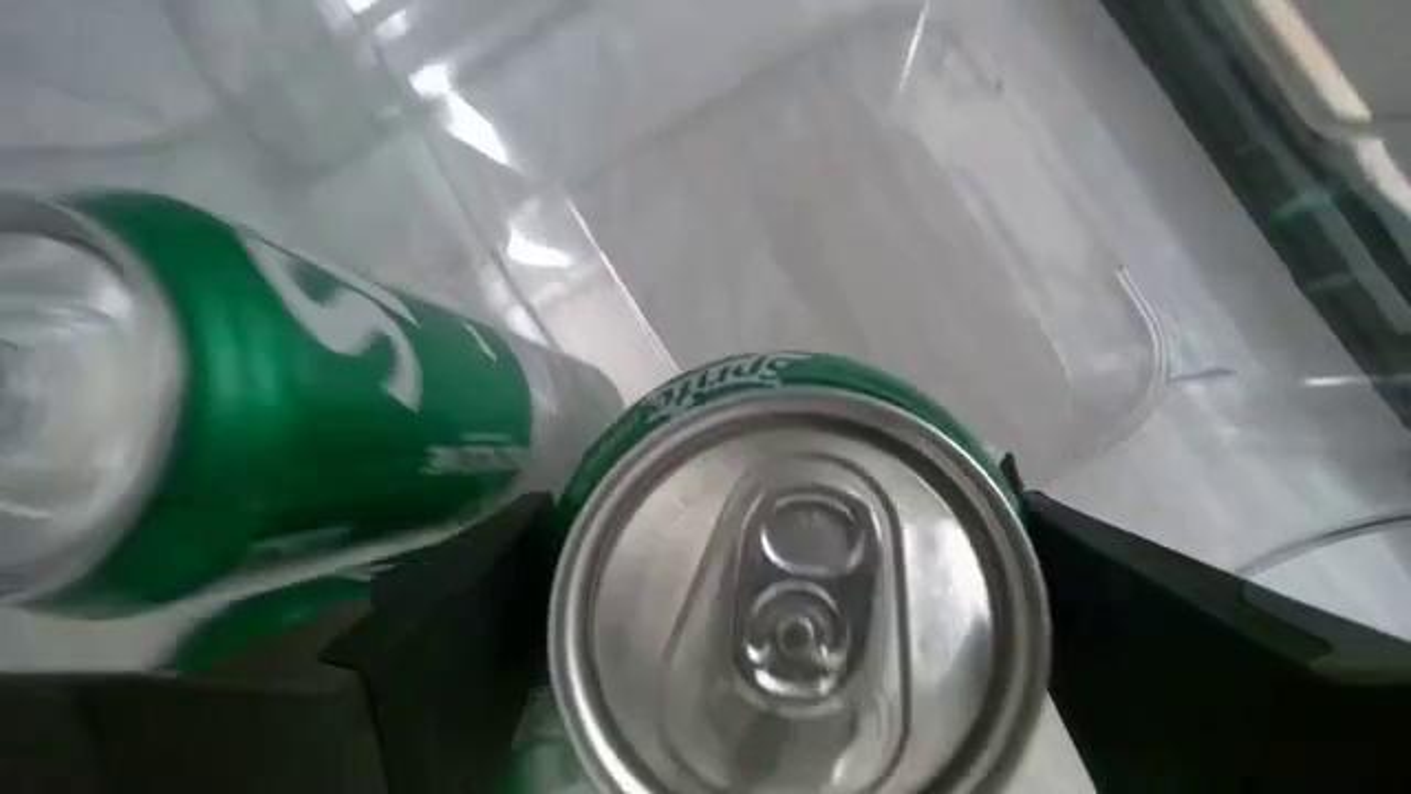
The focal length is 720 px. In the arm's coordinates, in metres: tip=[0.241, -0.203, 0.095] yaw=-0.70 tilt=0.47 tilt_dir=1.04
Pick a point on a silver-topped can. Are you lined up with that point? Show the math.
Silver-topped can: at (801, 609)
Going straight down, the gripper lands at: (790, 522)
Gap right in the picture: about 0.001 m
Gap up in the picture: about -0.008 m
Picture right, in the arm's axes = (cos(yaw), sin(yaw)) = (cos(-0.70), sin(-0.70)) = (0.765, -0.644)
Picture up, in the arm's axes = (-sin(yaw), cos(yaw)) = (0.644, 0.765)
Move = gap right * picture right + gap up * picture up = 0.001 * (0.765, -0.644) + (-0.008) * (0.644, 0.765) = (-0.004, -0.007) m
Target = tip + move = (0.241, -0.203) + (-0.004, -0.007) = (0.237, -0.210) m
Distance to move = sqrt((-0.004)^2 + (-0.007)^2) = 0.008 m
Lined up (within 0.02 m)? 0.008 < 0.02, so yes
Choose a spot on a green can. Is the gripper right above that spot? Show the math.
Green can: at (267, 415)
Going straight down, the gripper lands at: (790, 522)
Gap right in the picture: about -0.070 m
Gap up in the picture: about 0.015 m
Picture right, in the arm's axes = (cos(yaw), sin(yaw)) = (cos(-0.70), sin(-0.70)) = (0.765, -0.644)
Picture up, in the arm's axes = (-sin(yaw), cos(yaw)) = (0.644, 0.765)
Move = gap right * picture right + gap up * picture up = -0.070 * (0.765, -0.644) + 0.015 * (0.644, 0.765) = (-0.044, 0.057) m
Target = tip + move = (0.241, -0.203) + (-0.044, 0.057) = (0.197, -0.146) m
Distance to move = sqrt((-0.044)^2 + 0.057^2) = 0.072 m
Lined up (within 0.02 m)? 0.072 >= 0.02, so no
